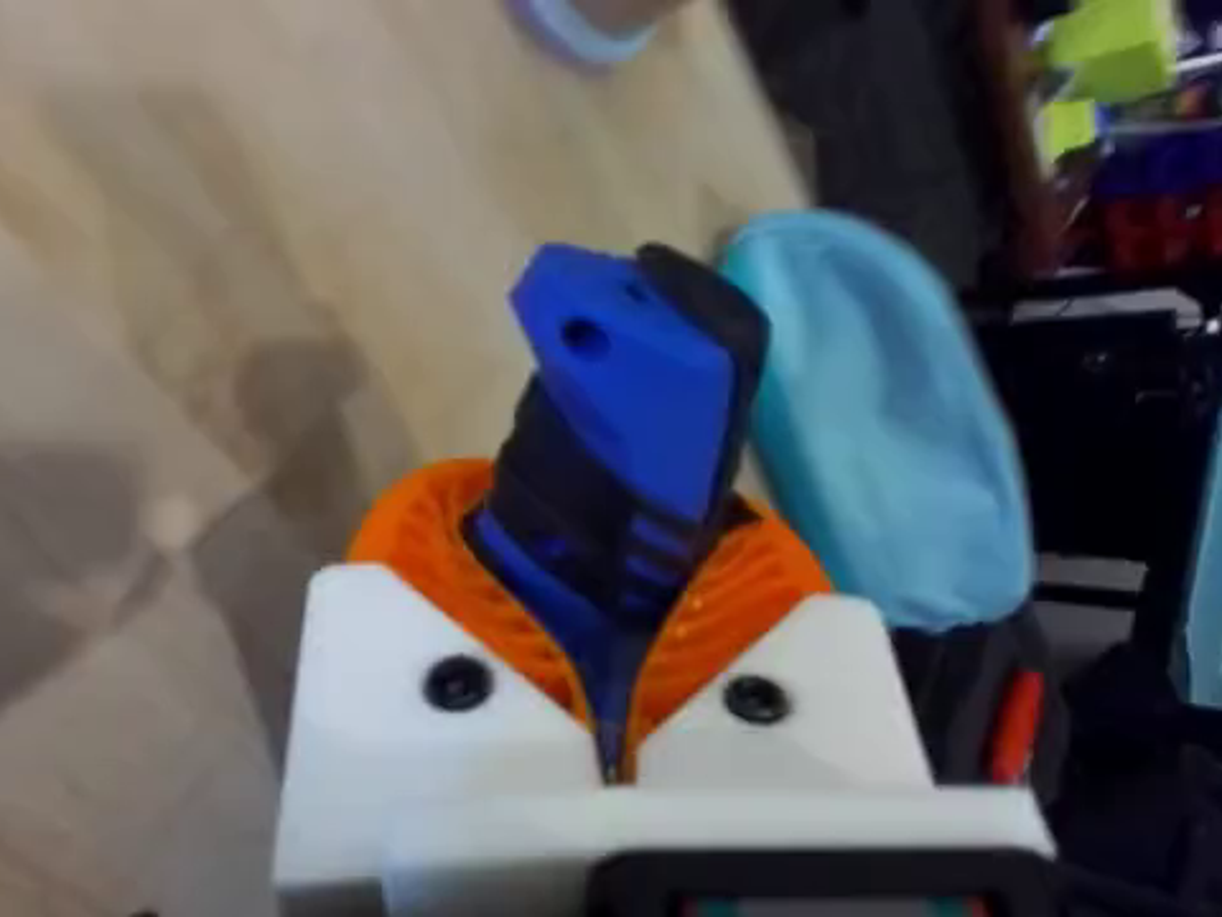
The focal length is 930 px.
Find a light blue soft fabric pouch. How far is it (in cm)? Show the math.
Position in the image: (882, 431)
Endpoints: (763, 461), (985, 379)
Size in pixels = √((985 - 763)² + (461 - 379)²) = 237 px
Real size ≈ 9.8 cm
Depth = focal length · real size / size in pixels = 930 · 9.8 / 237 = 38.5 cm
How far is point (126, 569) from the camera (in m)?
0.211
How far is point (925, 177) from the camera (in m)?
2.790
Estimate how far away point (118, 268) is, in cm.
21.1
